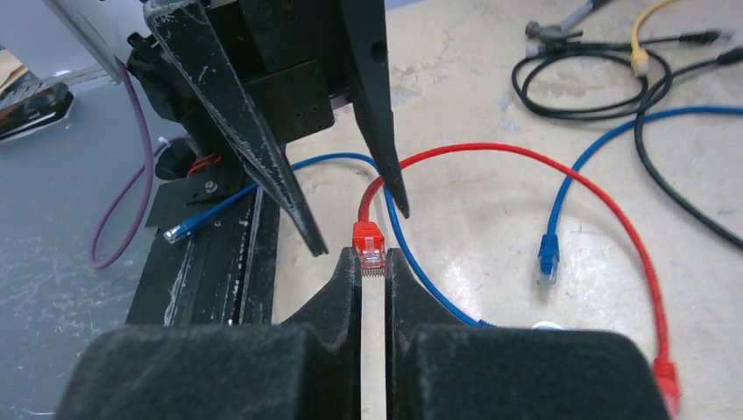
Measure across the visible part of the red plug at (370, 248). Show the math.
Real size: about 1.1 cm
Opposite edges: (356, 248), (384, 248)
Apparent size = 384 - 356 = 28 px
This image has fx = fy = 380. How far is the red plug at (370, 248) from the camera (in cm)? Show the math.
Depth = focal length * real size / apparent size = 380 * 1.1 / 28 = 14.9 cm
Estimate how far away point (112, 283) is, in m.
0.385
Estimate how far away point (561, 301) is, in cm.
27.6
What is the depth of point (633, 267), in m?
0.278
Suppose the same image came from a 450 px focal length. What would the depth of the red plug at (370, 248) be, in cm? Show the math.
Depth = focal length * real size / apparent size = 450 * 1.1 / 28 = 17.7 cm
